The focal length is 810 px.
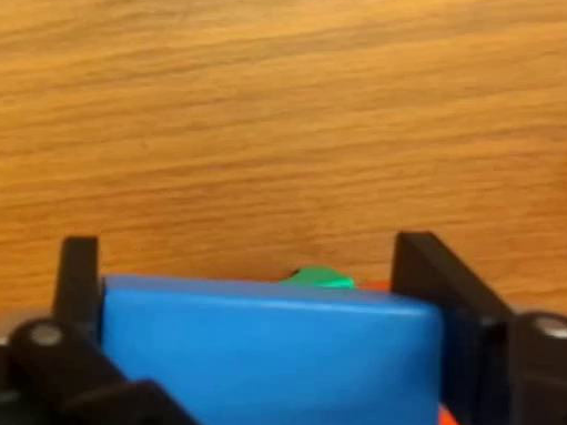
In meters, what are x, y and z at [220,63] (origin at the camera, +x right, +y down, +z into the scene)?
(-0.021, -0.048, 0.264)

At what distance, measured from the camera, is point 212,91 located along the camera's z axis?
26.4 cm

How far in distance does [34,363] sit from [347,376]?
59 mm

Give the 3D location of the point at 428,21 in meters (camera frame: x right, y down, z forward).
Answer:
(0.046, -0.062, 0.277)

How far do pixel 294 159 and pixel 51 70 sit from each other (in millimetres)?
84

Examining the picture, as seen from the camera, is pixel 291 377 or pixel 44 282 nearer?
pixel 291 377

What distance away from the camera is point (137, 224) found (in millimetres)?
261

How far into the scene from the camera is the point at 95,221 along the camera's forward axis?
10.15 inches

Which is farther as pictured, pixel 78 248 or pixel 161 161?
pixel 161 161

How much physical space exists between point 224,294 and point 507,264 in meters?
0.166

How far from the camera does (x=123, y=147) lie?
0.848 feet

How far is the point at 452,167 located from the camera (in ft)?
0.923

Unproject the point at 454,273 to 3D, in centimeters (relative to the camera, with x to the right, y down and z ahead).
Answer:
(2.9, 1.1, 15.4)

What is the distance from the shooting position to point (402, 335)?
0.148 meters

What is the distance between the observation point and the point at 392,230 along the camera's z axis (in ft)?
0.913

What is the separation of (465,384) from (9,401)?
0.245 feet

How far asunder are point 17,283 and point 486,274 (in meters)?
0.153

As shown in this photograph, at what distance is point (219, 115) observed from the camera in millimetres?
265

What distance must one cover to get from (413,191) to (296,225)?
4.0cm

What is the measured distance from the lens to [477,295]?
0.146 m

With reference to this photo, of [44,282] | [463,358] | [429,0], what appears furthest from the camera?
[429,0]

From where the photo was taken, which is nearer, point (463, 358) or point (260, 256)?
point (463, 358)

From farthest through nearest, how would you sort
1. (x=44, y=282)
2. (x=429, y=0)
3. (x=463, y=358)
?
(x=429, y=0)
(x=44, y=282)
(x=463, y=358)
